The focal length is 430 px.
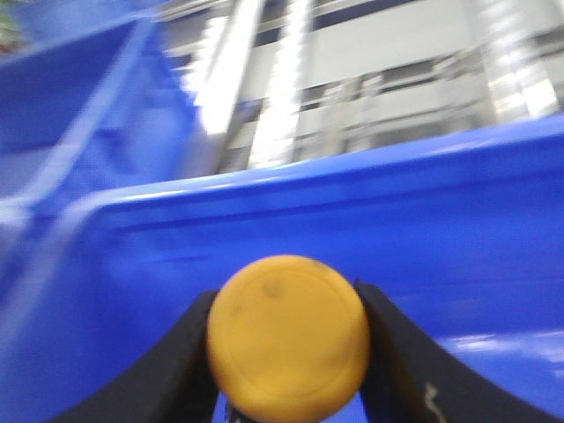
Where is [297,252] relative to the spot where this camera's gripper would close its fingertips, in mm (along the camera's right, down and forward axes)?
(11, 9, 229)

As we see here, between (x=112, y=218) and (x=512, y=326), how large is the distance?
0.316 meters

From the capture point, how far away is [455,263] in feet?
1.095

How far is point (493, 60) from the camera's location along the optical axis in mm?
547

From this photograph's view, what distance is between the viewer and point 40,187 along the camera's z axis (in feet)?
1.228

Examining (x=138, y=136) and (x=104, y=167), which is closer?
(x=104, y=167)

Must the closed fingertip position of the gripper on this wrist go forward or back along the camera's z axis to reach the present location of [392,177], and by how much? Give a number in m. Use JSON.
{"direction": "forward", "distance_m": 0.154}

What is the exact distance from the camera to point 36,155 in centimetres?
75.5

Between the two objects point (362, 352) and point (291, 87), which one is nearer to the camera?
point (362, 352)

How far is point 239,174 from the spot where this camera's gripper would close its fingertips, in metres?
0.193

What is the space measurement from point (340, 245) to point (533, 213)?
0.130 metres

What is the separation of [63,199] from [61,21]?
1.238 metres

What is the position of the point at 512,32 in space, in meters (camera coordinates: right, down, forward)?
(0.313, -0.227, 0.587)

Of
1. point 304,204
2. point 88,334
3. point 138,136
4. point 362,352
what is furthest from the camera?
point 138,136

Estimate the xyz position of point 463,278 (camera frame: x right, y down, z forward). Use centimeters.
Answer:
(14.7, 6.1, 34.9)

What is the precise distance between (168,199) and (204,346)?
0.234 metres

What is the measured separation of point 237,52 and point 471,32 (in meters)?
0.383

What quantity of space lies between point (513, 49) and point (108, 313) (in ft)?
1.848

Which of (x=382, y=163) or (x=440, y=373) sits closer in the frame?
(x=440, y=373)

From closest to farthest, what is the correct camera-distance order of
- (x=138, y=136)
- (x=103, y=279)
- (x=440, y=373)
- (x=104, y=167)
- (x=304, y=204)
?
1. (x=440, y=373)
2. (x=304, y=204)
3. (x=103, y=279)
4. (x=104, y=167)
5. (x=138, y=136)

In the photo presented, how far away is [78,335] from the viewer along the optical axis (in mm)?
314

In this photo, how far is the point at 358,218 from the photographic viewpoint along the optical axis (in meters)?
0.305

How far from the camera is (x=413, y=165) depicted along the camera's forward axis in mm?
262

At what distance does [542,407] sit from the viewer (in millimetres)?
294

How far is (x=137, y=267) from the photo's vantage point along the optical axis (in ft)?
1.234

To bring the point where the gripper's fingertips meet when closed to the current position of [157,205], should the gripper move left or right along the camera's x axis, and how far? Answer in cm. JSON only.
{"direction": "left", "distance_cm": 9.3}

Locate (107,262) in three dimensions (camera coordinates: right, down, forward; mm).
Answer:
(-138, 49, 349)
